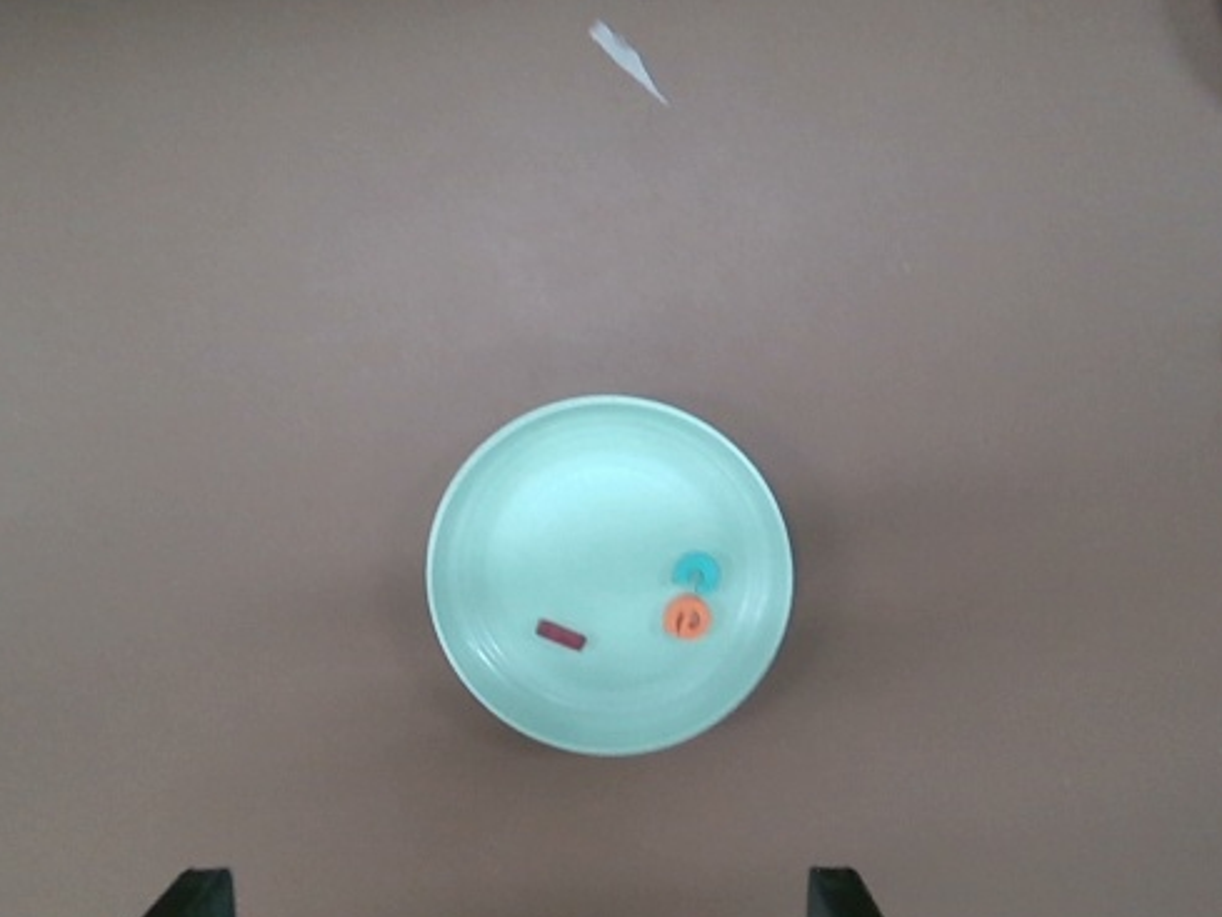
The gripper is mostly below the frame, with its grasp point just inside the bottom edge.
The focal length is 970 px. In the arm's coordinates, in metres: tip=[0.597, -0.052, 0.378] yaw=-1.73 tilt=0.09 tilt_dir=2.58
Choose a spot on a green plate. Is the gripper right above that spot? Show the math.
Green plate: pixel (603, 510)
Going straight down, the gripper lands at: (591, 517)
Error right in the image: about 0.008 m
Error up in the image: about 0.003 m
Image right, in the arm's axes = (cos(yaw), sin(yaw)) = (cos(-1.73), sin(-1.73)) = (-0.159, -0.987)
Image up, in the arm's axes = (-sin(yaw), cos(yaw)) = (0.987, -0.159)
Move = error right * image right + error up * image up = 0.008 * (-0.159, -0.987) + 0.003 * (0.987, -0.159) = (0.002, -0.008) m
New position = tip + move = (0.597, -0.052) + (0.002, -0.008) = (0.599, -0.060) m
Distance to move = sqrt(0.002^2 + (-0.008)^2) = 0.008 m
Lined up (within 0.02 m)? 0.008 < 0.02, so yes
